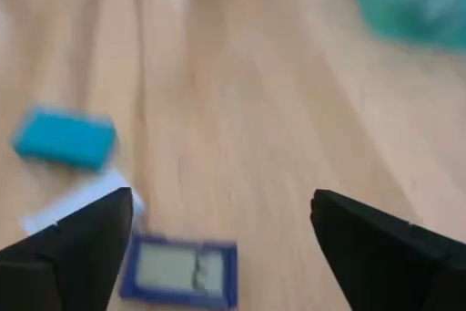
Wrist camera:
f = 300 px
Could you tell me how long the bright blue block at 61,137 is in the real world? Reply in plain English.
Probably 66 mm.
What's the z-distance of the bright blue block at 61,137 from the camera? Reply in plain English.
Around 204 mm.
